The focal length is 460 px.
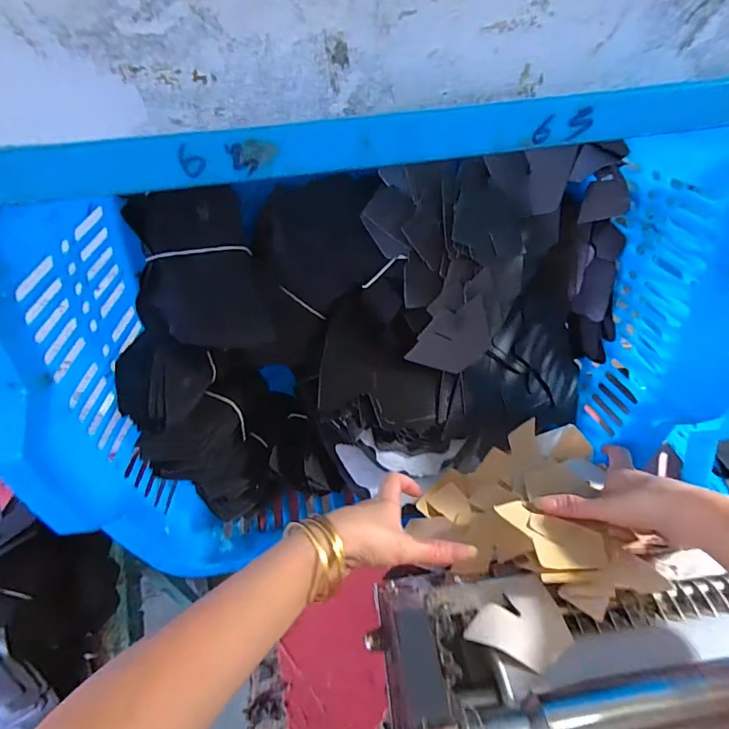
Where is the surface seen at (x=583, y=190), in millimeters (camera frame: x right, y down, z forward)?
(202, -159, 434)

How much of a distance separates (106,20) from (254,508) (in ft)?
1.307

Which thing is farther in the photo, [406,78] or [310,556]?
[406,78]

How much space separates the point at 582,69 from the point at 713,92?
153 mm

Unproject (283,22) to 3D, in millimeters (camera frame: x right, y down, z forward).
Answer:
(-50, -213, 307)

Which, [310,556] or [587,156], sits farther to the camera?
[587,156]

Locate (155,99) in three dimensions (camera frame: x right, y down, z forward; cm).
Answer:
(-14.4, -18.1, 33.7)

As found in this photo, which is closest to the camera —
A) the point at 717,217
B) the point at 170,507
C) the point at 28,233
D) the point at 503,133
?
the point at 503,133

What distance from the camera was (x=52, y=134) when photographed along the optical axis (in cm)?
34.9

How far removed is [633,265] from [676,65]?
0.154 meters

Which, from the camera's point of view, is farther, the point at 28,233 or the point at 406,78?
the point at 406,78

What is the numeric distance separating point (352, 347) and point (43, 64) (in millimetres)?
284

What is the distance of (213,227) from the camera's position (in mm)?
383

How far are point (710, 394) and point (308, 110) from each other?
393mm

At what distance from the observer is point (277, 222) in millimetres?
393

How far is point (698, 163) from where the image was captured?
13.18 inches

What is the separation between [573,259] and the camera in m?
0.458

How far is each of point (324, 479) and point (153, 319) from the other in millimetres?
216

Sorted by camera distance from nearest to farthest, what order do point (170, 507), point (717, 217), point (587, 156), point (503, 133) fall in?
point (503, 133)
point (717, 217)
point (587, 156)
point (170, 507)

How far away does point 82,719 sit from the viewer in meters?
0.230

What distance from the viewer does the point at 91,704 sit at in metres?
0.237

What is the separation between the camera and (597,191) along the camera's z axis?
16.91 inches

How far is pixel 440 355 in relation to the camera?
41.2cm
